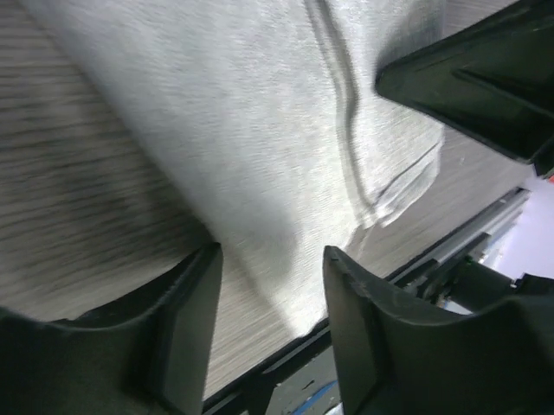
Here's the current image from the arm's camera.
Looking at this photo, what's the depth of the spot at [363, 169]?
198 millimetres.
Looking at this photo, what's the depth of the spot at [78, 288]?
116 millimetres.
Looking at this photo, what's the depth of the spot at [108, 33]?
91 millimetres.
